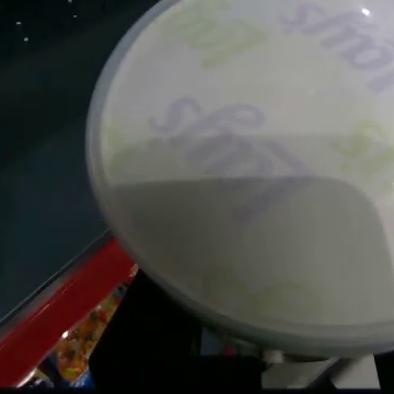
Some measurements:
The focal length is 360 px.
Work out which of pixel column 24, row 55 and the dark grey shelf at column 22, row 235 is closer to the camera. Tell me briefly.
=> The dark grey shelf at column 22, row 235, it seems.
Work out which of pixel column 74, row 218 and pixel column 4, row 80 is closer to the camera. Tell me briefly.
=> Pixel column 74, row 218, it seems.
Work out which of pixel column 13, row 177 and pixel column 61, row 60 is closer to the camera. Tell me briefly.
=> Pixel column 13, row 177, it seems.
